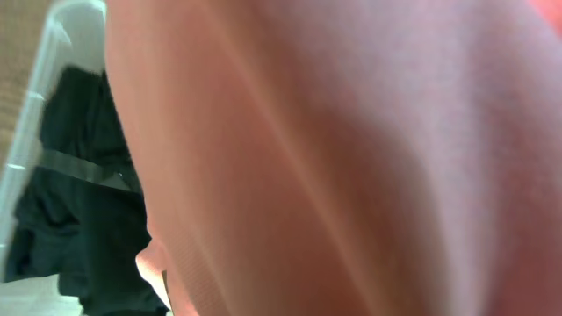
**How far is point (44, 197) from me, looking through this camera in cm? Reply in plain English.**
Point (44, 197) appears at a camera distance of 21.4 cm.

**What's the depth of point (28, 236) in this frame in cm? Reply in plain English.**
Point (28, 236) appears at a camera distance of 21.1 cm.

**Of the two, point (2, 47) and point (3, 240), which one is farther back? Reply in plain English.**
Of point (2, 47) and point (3, 240), the one with the larger depth is point (2, 47).

**Say the depth of point (6, 142). Answer in cm. Reply in plain English.**
In camera coordinates, point (6, 142) has a depth of 29.0 cm.

